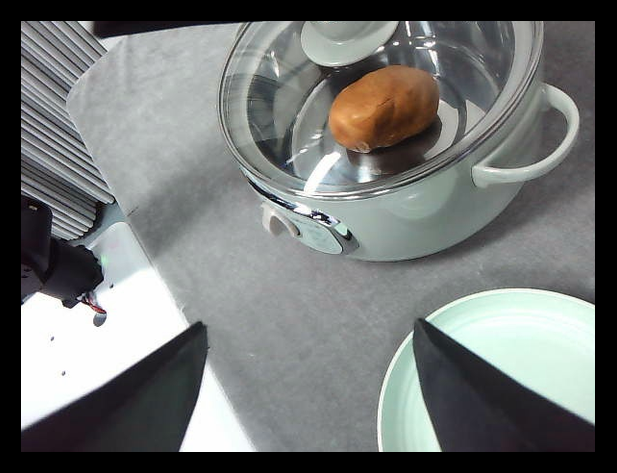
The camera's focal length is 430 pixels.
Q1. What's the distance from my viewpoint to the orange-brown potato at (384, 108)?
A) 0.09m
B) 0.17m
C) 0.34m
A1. C) 0.34m

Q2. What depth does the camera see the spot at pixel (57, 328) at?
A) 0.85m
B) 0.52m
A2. B) 0.52m

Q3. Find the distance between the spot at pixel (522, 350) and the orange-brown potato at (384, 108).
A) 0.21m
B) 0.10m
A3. A) 0.21m

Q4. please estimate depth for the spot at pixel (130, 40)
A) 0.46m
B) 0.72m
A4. B) 0.72m

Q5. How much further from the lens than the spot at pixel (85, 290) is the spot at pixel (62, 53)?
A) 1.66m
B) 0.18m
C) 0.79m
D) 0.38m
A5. C) 0.79m

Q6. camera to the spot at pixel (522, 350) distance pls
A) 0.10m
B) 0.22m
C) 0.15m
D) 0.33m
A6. D) 0.33m

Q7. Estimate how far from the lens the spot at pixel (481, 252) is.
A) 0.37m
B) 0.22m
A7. A) 0.37m

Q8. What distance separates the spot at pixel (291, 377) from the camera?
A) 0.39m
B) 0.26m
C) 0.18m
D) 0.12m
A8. A) 0.39m

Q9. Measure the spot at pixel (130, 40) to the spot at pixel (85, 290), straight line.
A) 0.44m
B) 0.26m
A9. A) 0.44m

